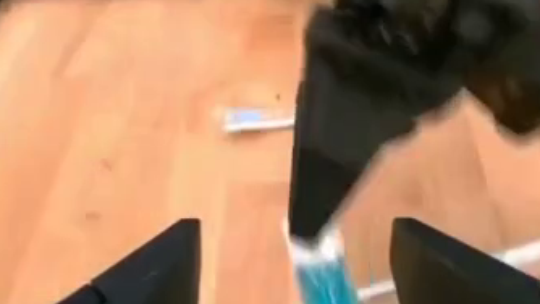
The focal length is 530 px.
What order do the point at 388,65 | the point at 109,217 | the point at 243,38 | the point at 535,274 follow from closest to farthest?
the point at 388,65 < the point at 535,274 < the point at 109,217 < the point at 243,38

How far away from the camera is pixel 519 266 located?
336 millimetres

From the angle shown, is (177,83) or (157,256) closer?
(157,256)

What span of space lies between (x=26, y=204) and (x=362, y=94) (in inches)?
11.89

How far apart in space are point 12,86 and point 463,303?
499 millimetres

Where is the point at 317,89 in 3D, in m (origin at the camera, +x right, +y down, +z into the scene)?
(0.017, -0.023, 0.196)

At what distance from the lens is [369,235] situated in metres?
0.36

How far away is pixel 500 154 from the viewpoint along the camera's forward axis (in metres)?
0.40

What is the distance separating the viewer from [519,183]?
37.8 centimetres

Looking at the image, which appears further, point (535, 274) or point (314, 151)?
point (535, 274)

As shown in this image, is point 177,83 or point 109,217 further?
point 177,83

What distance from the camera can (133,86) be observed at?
475 mm

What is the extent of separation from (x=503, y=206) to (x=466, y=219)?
0.03 metres

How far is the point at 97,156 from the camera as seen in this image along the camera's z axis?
42.2 centimetres

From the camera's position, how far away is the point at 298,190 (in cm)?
20.0

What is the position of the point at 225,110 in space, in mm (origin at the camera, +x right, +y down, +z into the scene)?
(-38, -35, 446)

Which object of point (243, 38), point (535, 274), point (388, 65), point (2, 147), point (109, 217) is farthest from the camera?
point (243, 38)

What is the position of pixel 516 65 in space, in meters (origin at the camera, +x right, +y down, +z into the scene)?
(0.098, -0.035, 0.212)

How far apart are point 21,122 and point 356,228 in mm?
304

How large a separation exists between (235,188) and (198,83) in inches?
4.98

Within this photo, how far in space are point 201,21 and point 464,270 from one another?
0.49 meters

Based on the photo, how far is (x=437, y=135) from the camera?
41.2 centimetres

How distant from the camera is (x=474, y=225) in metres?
0.36
